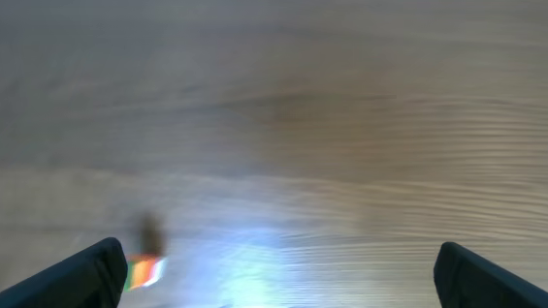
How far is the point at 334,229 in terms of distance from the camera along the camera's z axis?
41.9cm

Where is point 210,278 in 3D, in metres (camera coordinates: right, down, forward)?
(-0.080, 0.159, 0.402)

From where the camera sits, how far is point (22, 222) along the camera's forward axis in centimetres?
40.9

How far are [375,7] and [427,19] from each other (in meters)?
0.080

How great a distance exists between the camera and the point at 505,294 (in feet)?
0.225

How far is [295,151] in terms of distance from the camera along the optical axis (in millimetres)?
437

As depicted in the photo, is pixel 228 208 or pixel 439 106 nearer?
pixel 228 208

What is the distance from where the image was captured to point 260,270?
0.406 metres

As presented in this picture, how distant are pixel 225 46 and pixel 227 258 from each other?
0.963ft

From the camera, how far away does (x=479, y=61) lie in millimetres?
469

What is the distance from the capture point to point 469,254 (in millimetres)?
86

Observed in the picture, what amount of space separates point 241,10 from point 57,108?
29.2cm

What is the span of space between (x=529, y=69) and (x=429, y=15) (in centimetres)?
16.9

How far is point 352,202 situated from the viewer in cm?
42.6

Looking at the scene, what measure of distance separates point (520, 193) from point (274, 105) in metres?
0.366

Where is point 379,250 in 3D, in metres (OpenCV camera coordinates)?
(0.141, 0.128, 0.416)

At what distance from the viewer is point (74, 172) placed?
42.3 centimetres

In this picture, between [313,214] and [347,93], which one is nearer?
[313,214]

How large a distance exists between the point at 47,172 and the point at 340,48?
0.440 meters

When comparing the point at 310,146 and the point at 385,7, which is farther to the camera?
the point at 385,7

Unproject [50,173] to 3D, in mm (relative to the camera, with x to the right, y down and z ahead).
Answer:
(-296, 27, 422)
